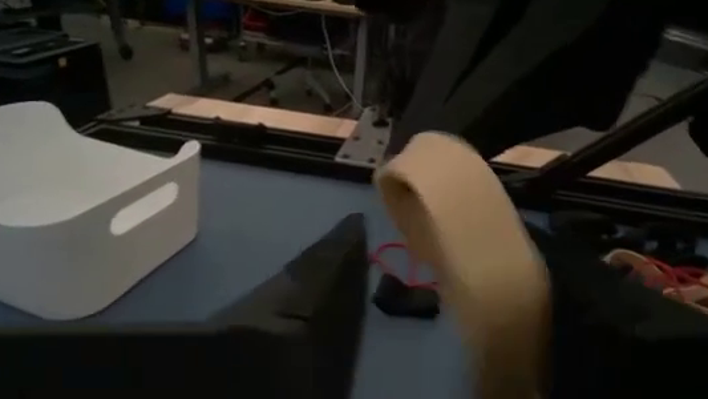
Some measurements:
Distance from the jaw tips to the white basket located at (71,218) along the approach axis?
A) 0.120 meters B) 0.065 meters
A) 0.120 meters
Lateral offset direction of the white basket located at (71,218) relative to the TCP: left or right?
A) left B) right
A) left
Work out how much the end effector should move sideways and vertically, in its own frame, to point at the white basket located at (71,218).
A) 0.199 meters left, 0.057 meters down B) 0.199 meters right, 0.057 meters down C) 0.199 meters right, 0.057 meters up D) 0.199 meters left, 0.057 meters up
A) 0.199 meters left, 0.057 meters down
